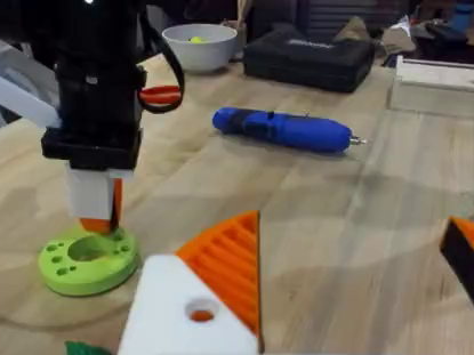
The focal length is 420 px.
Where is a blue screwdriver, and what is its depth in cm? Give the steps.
Position in the image: (283, 129)
Edges: (211, 119), (366, 142)
Apparent size = √((366 − 211)² + (142 − 119)²) = 157 px
Actual size ≈ 23.0 cm
Distance from the camera = focal length × actual size ÷ apparent size = 420 × 23.0 ÷ 157 = 61.5 cm
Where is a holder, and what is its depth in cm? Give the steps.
Position in the image: (73, 276)
Edges: (38, 261), (138, 261)
Apparent size = 138 − 38 = 100 px
Actual size ≈ 8.9 cm
Distance from the camera = focal length × actual size ÷ apparent size = 420 × 8.9 ÷ 100 = 37.4 cm
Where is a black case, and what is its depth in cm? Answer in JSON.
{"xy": [307, 57], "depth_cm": 77.5}
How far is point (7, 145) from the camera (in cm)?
60.2
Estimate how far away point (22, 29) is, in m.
0.264
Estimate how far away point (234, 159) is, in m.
0.579
